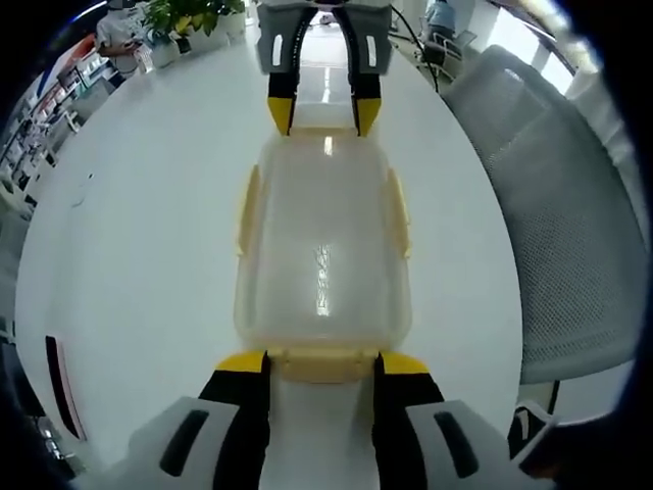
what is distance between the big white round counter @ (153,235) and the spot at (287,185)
13.0 cm.

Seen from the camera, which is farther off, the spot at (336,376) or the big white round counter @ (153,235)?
The big white round counter @ (153,235).

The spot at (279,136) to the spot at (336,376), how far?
20.8 cm.

